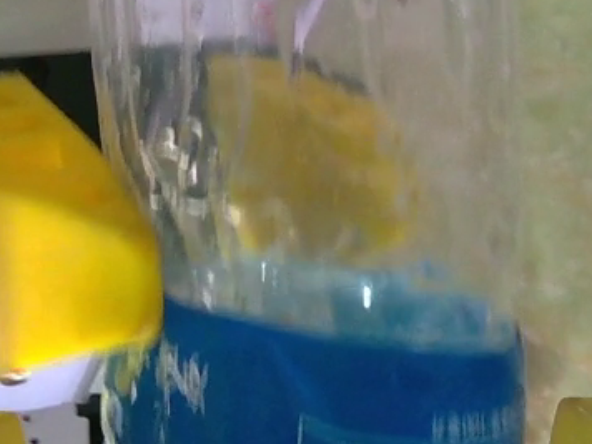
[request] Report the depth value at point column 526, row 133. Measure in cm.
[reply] Somewhere near 42.3 cm.
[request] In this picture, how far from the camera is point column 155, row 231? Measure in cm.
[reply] About 8.1 cm from the camera.
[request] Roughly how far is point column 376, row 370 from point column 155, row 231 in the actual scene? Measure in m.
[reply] About 0.032 m apart.
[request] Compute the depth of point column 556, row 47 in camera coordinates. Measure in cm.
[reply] 41.9 cm or so.
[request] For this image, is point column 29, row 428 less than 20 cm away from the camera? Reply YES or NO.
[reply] NO
